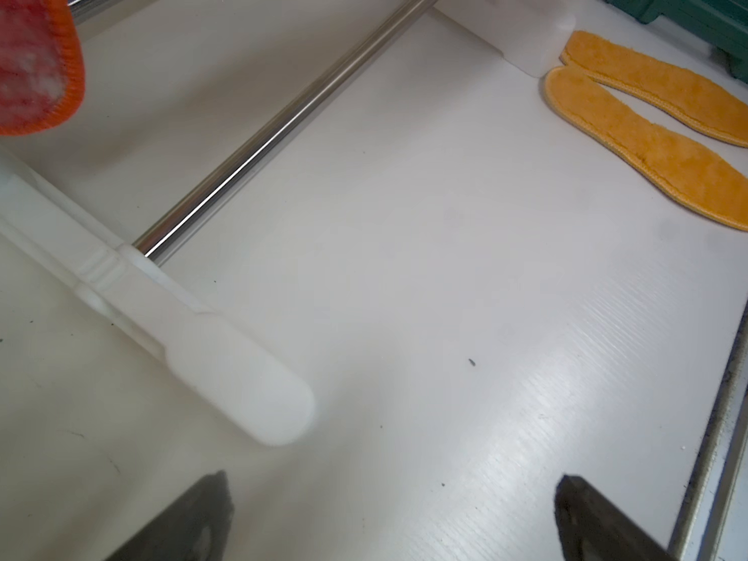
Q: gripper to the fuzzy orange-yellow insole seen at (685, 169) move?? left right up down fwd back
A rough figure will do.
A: 266 mm to the right, then 50 mm up, then 262 mm forward
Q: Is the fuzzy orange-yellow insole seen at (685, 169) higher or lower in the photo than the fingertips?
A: higher
